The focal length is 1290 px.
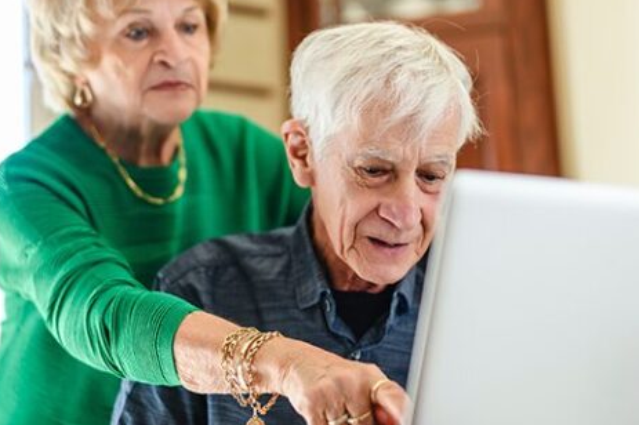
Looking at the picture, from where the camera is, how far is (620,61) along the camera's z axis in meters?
3.05

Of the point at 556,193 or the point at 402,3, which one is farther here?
the point at 402,3

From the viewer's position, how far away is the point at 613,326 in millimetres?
887

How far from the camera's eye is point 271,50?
2916 mm

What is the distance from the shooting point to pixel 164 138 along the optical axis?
60.8 inches

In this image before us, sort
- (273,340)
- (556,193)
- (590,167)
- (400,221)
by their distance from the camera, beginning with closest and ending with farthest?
1. (556,193)
2. (273,340)
3. (400,221)
4. (590,167)

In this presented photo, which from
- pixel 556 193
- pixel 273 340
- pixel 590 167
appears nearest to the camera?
pixel 556 193

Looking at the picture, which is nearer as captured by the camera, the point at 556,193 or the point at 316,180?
the point at 556,193

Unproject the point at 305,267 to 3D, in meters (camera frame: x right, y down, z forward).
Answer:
(-0.02, 0.06, 1.41)

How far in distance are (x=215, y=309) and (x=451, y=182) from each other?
2.08 ft

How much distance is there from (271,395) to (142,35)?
1.50ft

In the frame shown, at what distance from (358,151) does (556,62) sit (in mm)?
1878

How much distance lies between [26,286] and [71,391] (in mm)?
153

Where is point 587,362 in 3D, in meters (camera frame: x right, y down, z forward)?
(0.18, 0.10, 0.88)

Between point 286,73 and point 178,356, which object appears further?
point 286,73

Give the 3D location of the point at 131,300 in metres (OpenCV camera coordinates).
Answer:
(-0.18, 0.08, 1.21)

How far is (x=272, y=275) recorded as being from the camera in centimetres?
142

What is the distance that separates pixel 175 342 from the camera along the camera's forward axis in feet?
3.86

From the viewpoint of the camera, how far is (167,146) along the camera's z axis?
61.0 inches

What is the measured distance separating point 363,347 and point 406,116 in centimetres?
25

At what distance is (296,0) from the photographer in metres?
3.11

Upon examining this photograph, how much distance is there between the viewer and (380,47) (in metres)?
1.35

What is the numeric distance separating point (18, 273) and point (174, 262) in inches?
6.9
